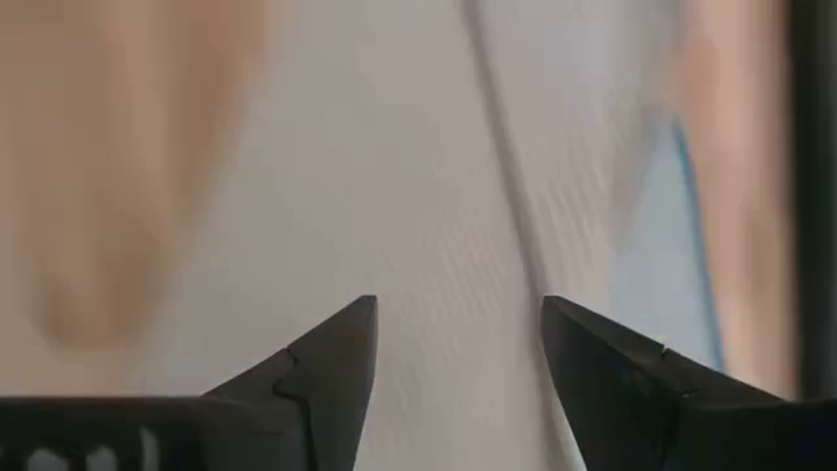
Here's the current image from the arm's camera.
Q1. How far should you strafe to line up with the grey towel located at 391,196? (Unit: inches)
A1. left: 0.9

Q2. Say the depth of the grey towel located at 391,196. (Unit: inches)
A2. 6.9

